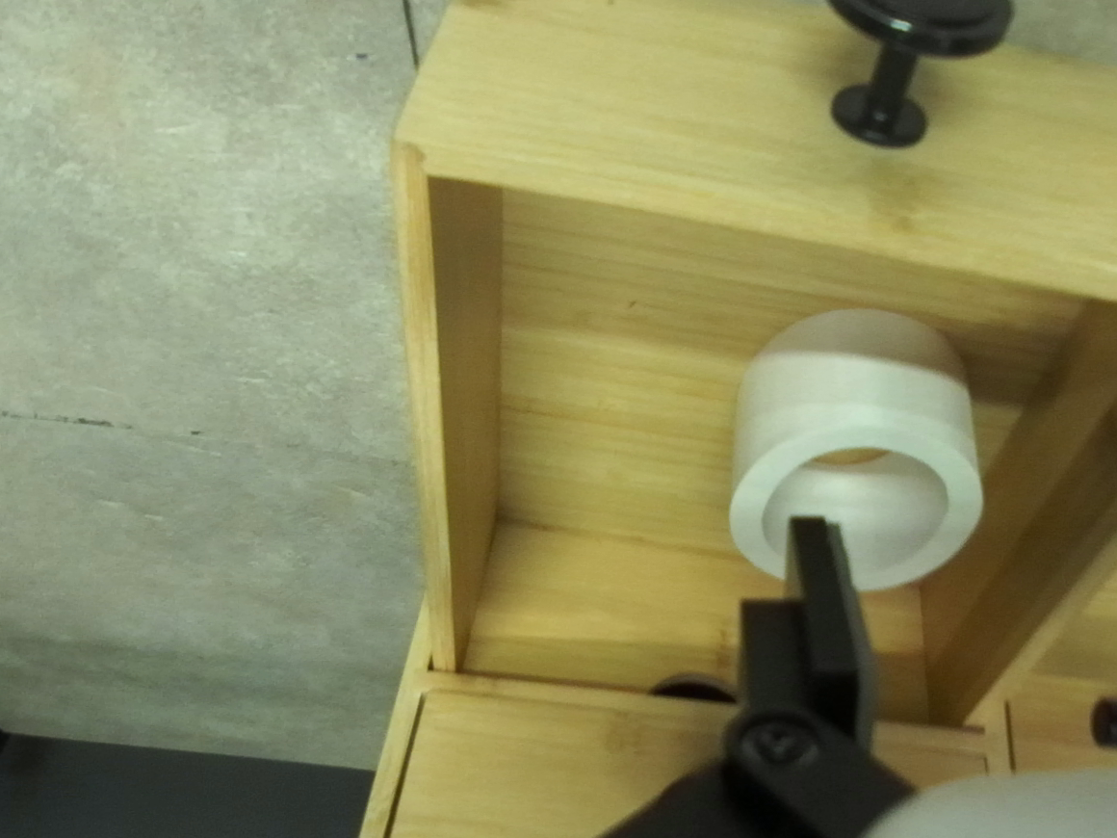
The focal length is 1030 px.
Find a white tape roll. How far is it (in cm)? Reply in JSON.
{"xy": [852, 365], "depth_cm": 24.2}
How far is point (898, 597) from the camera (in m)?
0.328
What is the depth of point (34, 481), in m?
0.368
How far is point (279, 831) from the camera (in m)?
0.591
